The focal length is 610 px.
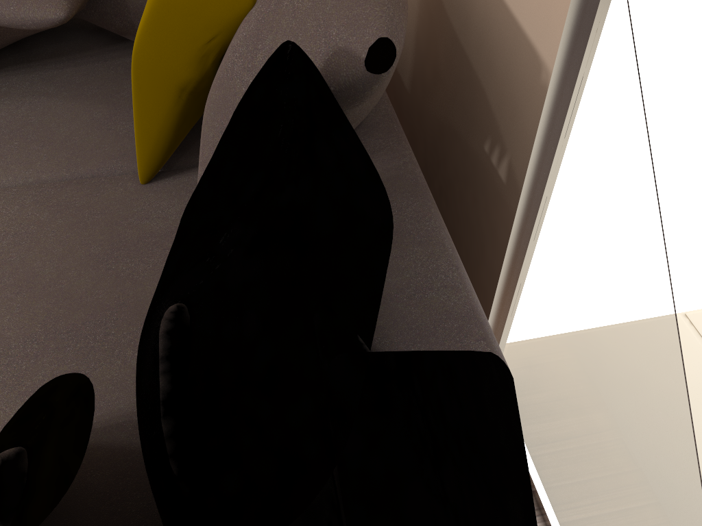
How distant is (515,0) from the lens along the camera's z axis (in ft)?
3.68

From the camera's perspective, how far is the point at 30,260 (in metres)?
1.25

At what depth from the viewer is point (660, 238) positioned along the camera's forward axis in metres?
0.87

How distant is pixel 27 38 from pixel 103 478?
1512mm

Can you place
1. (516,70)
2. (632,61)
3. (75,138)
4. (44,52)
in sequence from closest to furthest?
(632,61) → (516,70) → (75,138) → (44,52)

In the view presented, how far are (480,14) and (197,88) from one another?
0.63 meters

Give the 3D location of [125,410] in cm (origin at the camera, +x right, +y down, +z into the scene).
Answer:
(-38, 25, 102)

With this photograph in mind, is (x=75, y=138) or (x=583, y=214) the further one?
(x=75, y=138)

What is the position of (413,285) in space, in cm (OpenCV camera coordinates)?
(10, 4, 95)

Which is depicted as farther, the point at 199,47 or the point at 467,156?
the point at 467,156

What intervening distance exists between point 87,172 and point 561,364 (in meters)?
1.19

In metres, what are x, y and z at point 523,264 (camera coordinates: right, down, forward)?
(0.38, 0.00, 1.34)

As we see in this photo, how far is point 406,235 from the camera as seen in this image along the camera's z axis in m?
1.03

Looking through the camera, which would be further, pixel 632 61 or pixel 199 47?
pixel 199 47

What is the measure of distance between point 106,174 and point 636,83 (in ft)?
3.92

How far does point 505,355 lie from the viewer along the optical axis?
1562mm

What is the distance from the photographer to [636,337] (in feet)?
3.18

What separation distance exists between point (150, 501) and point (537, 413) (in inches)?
34.8

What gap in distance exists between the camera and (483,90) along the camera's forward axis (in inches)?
52.6

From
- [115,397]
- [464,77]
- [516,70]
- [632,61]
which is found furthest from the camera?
[464,77]

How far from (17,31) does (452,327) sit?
1.36 meters

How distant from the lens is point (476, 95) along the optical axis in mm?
1380

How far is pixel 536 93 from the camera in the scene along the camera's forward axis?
110 cm
